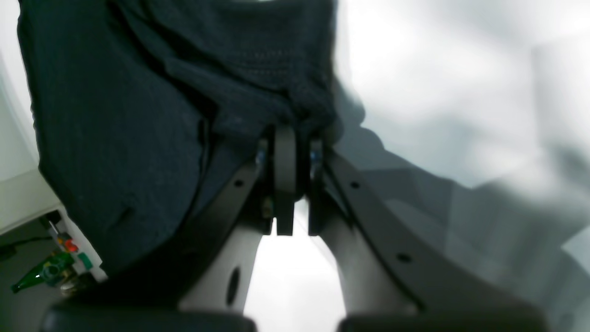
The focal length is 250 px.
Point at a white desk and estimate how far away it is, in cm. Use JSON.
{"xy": [18, 198], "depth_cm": 52.9}
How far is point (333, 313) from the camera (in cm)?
16.8
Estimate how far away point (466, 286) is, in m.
0.051
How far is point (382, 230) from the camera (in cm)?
6.6
